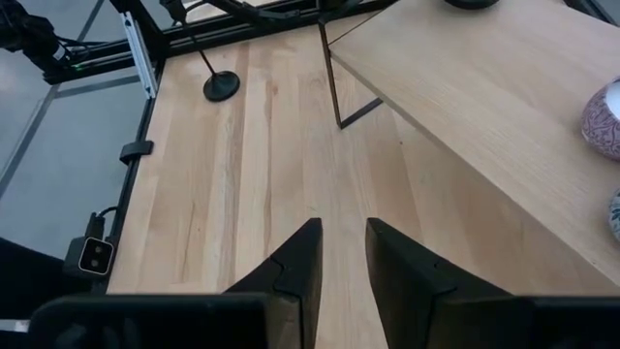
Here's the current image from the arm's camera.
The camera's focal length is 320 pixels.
The spot at pixel (562, 236) to the spot at pixel (560, 150), how far?
(a) 12.8 centimeters (b) 44.6 centimeters (c) 23.9 centimeters (d) 6.9 centimeters
(d) 6.9 centimeters
For this image, determine the depth of the spot at pixel (376, 32).
(a) 12.6 centimeters (b) 33.9 centimeters (c) 7.7 centimeters (d) 20.7 centimeters
(b) 33.9 centimeters
The spot at pixel (188, 238) is less than 100 centimeters from camera, true?
(a) Yes (b) No
(a) Yes
Which of these is closer to the viewer: the spot at pixel (562, 236) or the spot at pixel (544, 25)?
(a) the spot at pixel (544, 25) (b) the spot at pixel (562, 236)
(b) the spot at pixel (562, 236)
